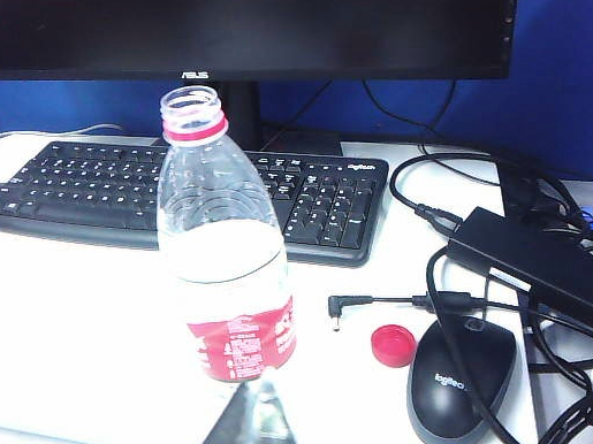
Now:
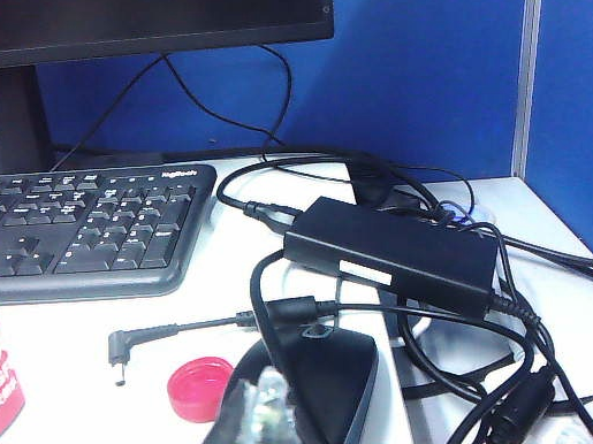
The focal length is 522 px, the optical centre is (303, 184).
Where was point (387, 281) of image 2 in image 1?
[526, 288]
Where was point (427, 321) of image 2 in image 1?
[553, 320]
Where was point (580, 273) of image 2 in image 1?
out of view
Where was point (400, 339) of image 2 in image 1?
[529, 329]
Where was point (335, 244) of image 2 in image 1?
[488, 254]
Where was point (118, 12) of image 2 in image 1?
[336, 48]
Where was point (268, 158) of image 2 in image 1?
[428, 149]
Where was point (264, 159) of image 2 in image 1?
[424, 150]
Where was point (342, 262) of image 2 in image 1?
[492, 268]
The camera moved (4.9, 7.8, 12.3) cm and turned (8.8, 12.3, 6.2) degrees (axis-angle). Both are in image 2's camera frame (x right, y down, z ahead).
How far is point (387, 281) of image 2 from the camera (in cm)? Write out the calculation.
In image 1: (526, 288)
Lens distortion: small
With the camera's turn undone = (526, 288) rotated by (-8.8, -12.3, -6.2) degrees = (422, 346)
Parallax in y = 346 - 281 = 65 px
Pixels from centre = 346 - 184 = 162 px
Depth = (focal length * move down - pixels from centre * move ahead) / parallax = (522 * 7.8 - 162 * 12.3) / 65 = (4071.6 - 1992.6) / 65 = 2079 / 65 = 32.0 cm
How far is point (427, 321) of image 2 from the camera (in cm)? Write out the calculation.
In image 1: (553, 320)
Lens distortion: small
With the camera's turn undone = (553, 320) rotated by (-8.8, -12.3, -6.2) degrees = (451, 374)
Parallax in y = 374 - 321 = 53 px
Pixels from centre = 374 - 184 = 190 px
Depth = (focal length * move down - pixels from centre * move ahead) / parallax = (522 * 7.8 - 190 * 12.3) / 53 = (4071.6 - 2337) / 53 = 1734.6 / 53 = 32.7 cm
